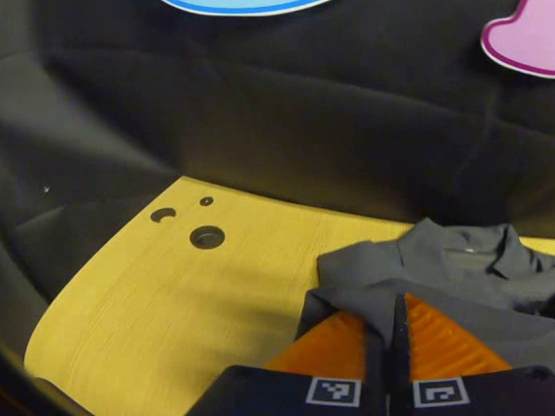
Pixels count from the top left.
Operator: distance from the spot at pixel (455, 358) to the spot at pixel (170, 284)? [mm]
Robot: They're about 393 millimeters apart.
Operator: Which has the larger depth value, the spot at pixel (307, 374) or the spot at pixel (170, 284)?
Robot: The spot at pixel (170, 284) is the more distant one.
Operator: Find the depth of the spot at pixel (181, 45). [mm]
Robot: About 332 millimeters.
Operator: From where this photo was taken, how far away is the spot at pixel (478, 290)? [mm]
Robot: I'd estimate 359 millimeters.
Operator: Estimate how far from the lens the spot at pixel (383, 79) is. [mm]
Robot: I'd estimate 278 millimeters.
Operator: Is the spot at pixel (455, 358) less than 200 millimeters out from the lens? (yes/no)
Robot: Yes
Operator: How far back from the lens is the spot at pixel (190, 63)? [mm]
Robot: I'd say 351 millimeters.
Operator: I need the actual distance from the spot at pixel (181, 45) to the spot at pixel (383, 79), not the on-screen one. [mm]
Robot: ~257 millimeters
